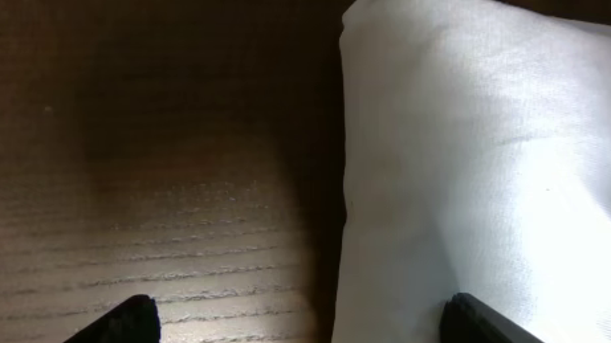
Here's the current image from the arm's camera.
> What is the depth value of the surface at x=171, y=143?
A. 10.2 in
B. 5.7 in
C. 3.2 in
B. 5.7 in
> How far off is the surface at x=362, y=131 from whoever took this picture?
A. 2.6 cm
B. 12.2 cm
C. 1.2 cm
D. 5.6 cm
B. 12.2 cm
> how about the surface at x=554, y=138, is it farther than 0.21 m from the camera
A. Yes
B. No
B. No
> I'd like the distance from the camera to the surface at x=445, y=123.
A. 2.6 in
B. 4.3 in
B. 4.3 in
